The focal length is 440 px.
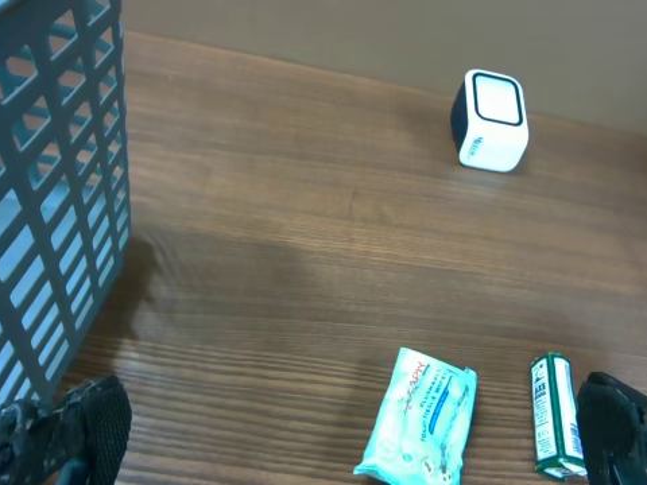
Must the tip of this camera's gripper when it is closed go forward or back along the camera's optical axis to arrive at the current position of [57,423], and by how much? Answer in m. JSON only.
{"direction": "back", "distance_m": 0.018}

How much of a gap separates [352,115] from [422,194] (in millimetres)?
174

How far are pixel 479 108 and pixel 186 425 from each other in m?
0.50

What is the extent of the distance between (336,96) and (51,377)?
1.682ft

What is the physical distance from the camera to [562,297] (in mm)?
467

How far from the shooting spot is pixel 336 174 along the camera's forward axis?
539 millimetres

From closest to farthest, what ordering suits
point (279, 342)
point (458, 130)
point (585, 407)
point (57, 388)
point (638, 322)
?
point (585, 407)
point (57, 388)
point (279, 342)
point (638, 322)
point (458, 130)

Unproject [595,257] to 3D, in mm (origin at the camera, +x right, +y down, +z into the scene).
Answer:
(339, 19, 519)

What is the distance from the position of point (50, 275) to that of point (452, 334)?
32.5cm

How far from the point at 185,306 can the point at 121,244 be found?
0.07m

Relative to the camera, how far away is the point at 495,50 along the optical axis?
0.66m

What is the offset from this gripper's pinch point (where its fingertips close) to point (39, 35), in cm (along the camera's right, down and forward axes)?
(-11.9, -11.7, 8.8)

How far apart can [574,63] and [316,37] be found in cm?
41.4

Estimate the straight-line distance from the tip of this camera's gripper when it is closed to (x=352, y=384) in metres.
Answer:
0.28

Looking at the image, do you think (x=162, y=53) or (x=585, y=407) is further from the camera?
(x=162, y=53)

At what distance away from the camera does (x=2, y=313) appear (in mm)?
216

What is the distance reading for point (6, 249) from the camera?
0.665 ft

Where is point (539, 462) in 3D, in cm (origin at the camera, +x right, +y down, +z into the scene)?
(17.0, 17.4, 32.9)

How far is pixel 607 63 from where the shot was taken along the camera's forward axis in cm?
66.4

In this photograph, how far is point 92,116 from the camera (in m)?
0.25

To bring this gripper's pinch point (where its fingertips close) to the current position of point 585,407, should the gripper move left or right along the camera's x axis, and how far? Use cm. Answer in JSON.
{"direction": "right", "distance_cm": 4.8}

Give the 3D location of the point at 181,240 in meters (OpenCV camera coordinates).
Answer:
(-0.137, -0.002, 0.435)

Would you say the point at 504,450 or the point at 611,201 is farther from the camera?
the point at 611,201

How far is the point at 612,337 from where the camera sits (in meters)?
0.44

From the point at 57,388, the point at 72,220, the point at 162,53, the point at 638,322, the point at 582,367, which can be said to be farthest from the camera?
the point at 162,53

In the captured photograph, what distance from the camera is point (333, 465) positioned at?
0.32 meters

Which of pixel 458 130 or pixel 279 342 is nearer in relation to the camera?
pixel 279 342
